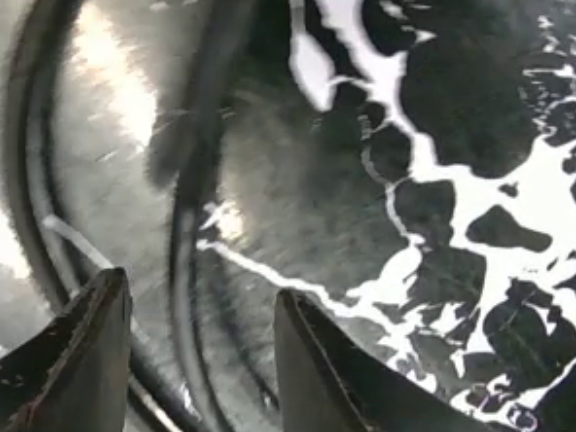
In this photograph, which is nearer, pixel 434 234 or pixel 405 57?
pixel 405 57

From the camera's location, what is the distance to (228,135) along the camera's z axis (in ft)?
0.506

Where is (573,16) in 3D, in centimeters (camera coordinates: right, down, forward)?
(5.0, -3.5, 13.9)

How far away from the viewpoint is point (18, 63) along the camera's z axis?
0.479 ft

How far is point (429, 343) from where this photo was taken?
18.4 centimetres

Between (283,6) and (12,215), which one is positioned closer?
(283,6)

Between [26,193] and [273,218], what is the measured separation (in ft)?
0.180

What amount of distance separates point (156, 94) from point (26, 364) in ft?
0.225

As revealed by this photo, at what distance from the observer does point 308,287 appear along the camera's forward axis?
0.577ft

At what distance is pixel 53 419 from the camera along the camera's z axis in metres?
0.081

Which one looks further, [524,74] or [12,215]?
[12,215]

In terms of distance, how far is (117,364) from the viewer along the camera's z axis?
0.131 meters

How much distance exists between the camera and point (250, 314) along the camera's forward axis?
181mm

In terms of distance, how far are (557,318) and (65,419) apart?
0.126m

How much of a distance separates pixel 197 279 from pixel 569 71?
0.089m

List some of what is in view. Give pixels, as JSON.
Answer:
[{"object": "thin black cable", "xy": [216, 65]}]

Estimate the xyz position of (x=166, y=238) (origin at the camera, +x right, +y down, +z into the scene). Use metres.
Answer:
(-0.028, 0.005, 0.169)

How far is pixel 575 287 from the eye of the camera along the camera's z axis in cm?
17.3
